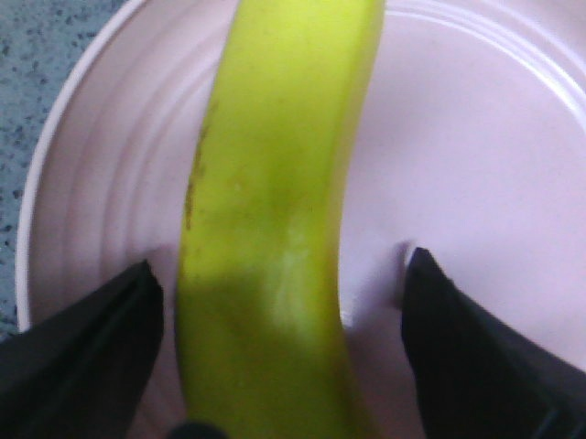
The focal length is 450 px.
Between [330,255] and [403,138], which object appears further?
[403,138]

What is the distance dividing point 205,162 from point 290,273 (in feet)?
0.102

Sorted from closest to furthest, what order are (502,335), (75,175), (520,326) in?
1. (502,335)
2. (75,175)
3. (520,326)

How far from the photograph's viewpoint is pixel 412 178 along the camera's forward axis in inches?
5.71

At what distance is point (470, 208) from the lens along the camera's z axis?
145mm

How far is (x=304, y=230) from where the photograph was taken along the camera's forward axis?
9.6cm

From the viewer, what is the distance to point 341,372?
0.099 metres

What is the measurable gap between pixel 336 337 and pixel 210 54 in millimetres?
90

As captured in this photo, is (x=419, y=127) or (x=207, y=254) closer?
(x=207, y=254)

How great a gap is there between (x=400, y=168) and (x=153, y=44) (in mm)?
83

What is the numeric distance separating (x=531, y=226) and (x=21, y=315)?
0.482ft

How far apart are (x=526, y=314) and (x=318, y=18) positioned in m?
0.109

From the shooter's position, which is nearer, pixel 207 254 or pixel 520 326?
pixel 207 254

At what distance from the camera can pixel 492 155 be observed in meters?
0.147

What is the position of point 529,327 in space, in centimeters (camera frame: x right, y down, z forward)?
(7.3, 4.0, 14.1)

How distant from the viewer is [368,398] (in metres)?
0.134

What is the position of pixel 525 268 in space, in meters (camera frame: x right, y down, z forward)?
(0.073, 0.022, 0.143)

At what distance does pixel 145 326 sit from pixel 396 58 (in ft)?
0.360

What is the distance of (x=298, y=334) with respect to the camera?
3.71 inches

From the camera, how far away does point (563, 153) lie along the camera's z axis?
0.148 metres

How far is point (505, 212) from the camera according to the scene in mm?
145

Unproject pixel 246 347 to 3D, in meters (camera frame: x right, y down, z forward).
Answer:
(-0.010, 0.031, 0.095)

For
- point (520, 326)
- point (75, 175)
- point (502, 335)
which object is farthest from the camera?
point (520, 326)
